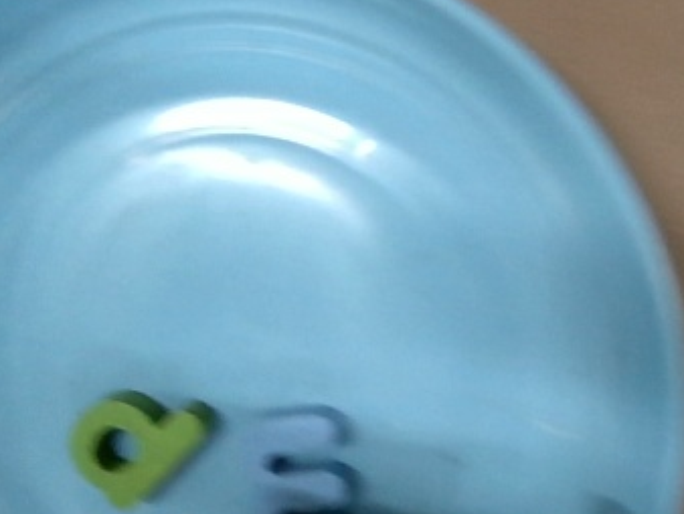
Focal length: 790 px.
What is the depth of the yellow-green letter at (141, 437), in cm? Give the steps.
True span ~ 2.4 cm
Endpoints: (104, 399), (175, 471)
Span in the image = sqrt((175 - 104)**2 + (471 - 399)**2) = 101 px
Depth = focal length * true span / span in the image = 790 * 2.4 / 101 = 18.8 cm
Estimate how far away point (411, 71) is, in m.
0.165
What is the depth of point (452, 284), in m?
0.178
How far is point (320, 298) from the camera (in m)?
0.182
